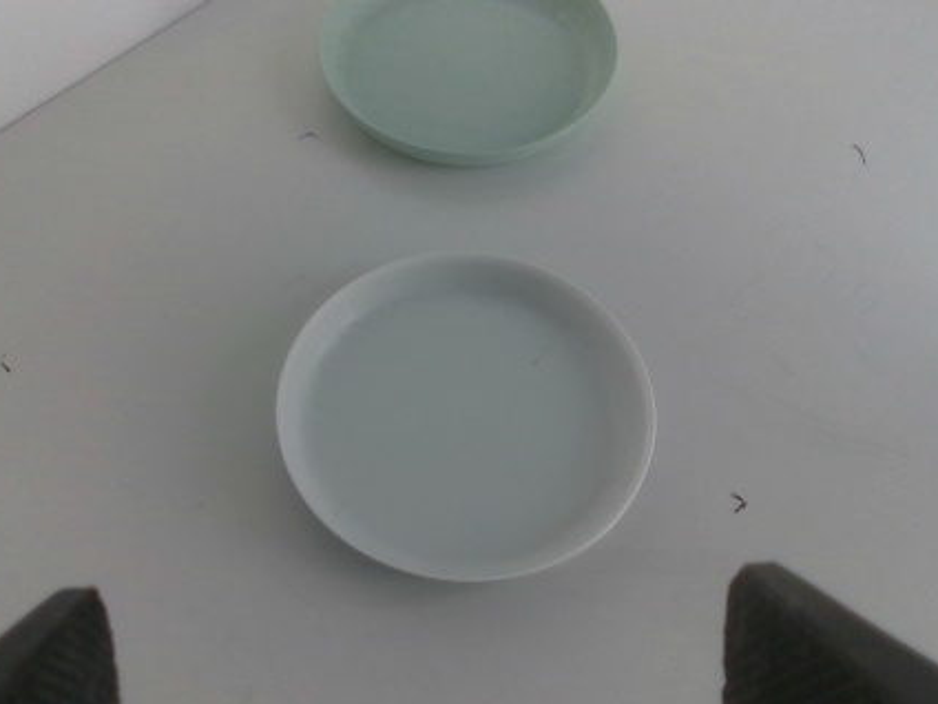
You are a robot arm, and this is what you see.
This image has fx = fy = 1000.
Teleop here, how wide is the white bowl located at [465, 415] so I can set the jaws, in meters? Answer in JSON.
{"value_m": 0.191}

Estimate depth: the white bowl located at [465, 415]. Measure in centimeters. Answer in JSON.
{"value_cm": 53.1}

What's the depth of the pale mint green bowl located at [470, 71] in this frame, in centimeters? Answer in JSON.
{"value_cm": 68.3}

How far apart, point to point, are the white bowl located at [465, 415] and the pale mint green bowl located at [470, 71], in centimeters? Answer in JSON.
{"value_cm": 27.7}

